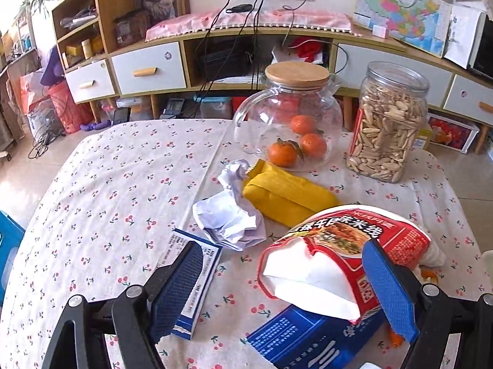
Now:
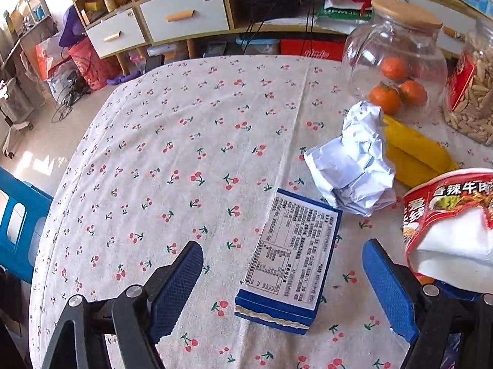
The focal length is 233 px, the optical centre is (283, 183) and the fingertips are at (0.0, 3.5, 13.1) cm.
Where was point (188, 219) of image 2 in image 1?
[120, 249]
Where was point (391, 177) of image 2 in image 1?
[253, 219]
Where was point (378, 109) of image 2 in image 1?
[238, 166]
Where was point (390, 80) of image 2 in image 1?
[295, 135]
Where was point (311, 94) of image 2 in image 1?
[222, 154]
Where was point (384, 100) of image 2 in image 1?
[279, 154]
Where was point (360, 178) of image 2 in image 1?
[232, 220]
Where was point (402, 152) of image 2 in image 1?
[284, 199]
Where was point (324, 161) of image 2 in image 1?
[203, 208]
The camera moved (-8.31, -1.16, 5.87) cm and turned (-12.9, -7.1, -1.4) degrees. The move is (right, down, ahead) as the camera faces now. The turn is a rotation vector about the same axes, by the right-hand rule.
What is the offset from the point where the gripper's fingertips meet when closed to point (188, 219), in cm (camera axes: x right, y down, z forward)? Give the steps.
In image 1: (120, 249)
Lens distortion: too large to triangulate
Depth ≈ 20.2 cm
Right of the camera ≈ -8.8 cm
Down from the camera ≈ 3.4 cm
Offset = (right, down, depth) - fingertips = (-8.8, 3.4, 20.2) - (0.0, 3.5, 13.1) = (-8.8, -0.1, 7.1) cm
Between the fingers? no
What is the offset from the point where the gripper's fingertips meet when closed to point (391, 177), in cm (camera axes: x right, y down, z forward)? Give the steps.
In image 1: (253, 219)
Lens distortion: too large to triangulate
Depth ≈ 16.0 cm
Right of the camera ≈ 8.1 cm
Down from the camera ≈ -0.4 cm
Offset = (right, down, depth) - fingertips = (8.1, -0.4, 16.0) - (0.0, 3.5, 13.1) = (8.1, -3.9, 2.9) cm
Between the fingers? no
